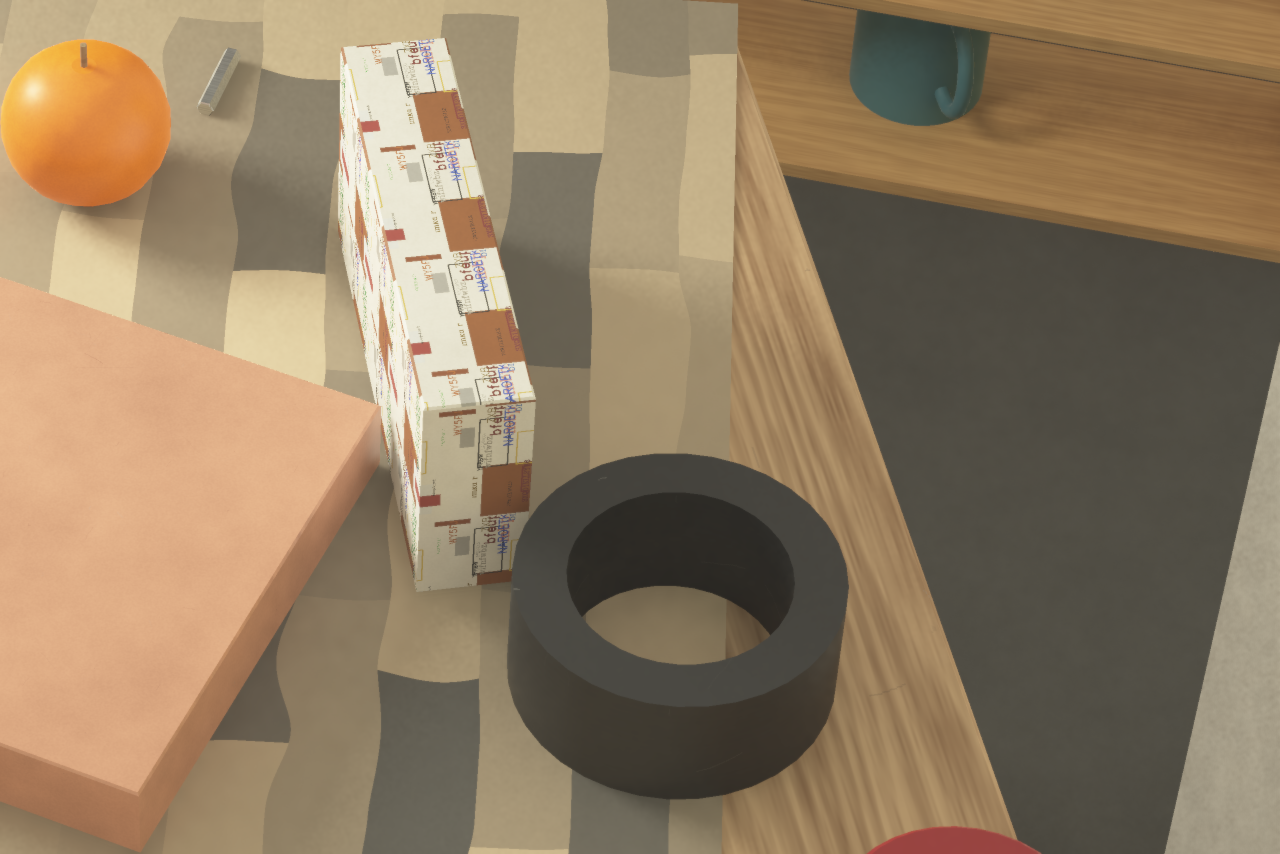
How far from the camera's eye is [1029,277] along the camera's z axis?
291.9cm

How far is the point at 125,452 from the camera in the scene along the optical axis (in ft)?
5.332

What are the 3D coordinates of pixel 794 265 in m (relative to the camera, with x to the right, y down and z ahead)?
(0.057, -0.059, 1.751)

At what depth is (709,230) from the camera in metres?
1.760

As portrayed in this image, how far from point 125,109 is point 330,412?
152 millimetres

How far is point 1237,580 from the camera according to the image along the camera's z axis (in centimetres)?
215.3

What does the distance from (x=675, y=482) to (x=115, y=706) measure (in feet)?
0.673

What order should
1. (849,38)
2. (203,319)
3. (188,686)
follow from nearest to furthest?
1. (188,686)
2. (203,319)
3. (849,38)

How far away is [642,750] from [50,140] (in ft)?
1.098

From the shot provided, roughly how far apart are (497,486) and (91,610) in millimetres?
142

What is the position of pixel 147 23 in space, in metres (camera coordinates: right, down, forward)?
(-0.188, -0.154, 1.819)

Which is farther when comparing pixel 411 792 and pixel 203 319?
pixel 203 319

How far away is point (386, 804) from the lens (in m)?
1.567

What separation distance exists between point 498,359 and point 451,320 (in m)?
0.024

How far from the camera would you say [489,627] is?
162.2 centimetres

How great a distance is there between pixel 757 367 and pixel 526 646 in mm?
192

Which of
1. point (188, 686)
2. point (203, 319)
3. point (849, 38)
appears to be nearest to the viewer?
point (188, 686)

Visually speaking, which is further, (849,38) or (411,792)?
(849,38)

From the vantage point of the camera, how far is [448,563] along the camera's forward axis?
1.622m

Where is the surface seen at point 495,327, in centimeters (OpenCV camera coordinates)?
(-4.8, -3.3, 159.0)

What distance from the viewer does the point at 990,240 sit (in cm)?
293.9

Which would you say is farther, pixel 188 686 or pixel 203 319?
pixel 203 319

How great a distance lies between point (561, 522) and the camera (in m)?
1.592
